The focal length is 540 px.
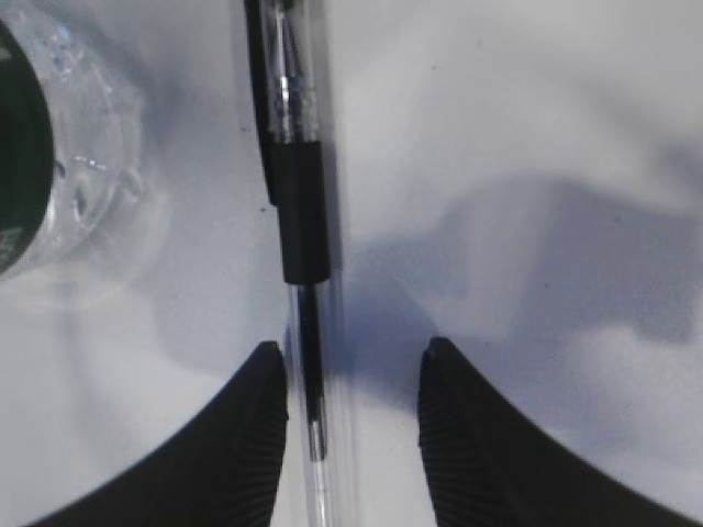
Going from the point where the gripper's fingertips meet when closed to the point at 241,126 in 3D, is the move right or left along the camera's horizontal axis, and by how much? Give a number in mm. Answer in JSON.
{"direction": "left", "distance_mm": 24}

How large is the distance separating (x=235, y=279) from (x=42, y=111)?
0.053m

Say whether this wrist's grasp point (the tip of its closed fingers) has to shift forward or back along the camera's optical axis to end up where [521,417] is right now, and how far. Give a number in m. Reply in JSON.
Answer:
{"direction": "back", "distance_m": 0.036}

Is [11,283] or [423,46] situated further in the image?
[11,283]

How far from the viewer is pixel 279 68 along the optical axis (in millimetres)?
108

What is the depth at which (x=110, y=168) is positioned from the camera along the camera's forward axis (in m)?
0.115

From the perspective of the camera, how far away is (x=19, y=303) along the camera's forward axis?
14.0 centimetres

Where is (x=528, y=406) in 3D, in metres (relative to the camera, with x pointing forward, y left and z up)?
(0.121, -0.039, -0.037)

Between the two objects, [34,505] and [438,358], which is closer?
[438,358]

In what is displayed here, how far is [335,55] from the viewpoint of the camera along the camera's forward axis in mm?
112

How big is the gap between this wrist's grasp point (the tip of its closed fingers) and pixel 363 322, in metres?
0.008

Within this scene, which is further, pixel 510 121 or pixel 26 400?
pixel 26 400

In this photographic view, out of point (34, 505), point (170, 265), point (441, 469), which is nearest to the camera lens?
point (441, 469)

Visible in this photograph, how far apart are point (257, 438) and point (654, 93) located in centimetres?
9.5

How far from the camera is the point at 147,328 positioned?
135mm

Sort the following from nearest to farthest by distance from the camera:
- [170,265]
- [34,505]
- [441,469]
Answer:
[441,469] < [170,265] < [34,505]

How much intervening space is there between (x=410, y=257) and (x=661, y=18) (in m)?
0.065

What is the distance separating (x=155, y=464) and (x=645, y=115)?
0.338ft

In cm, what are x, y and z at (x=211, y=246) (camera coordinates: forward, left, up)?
(12.7, 3.3, -0.1)

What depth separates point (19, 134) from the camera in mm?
87

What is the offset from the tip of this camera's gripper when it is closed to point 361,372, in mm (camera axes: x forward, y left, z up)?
(5, -3, -5)

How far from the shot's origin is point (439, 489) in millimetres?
100

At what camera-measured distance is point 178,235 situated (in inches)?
5.02

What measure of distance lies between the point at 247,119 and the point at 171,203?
0.027 m

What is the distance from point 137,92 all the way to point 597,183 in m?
0.100

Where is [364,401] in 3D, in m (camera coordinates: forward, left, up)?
(0.128, -0.002, -0.038)

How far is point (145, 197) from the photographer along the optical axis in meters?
0.127
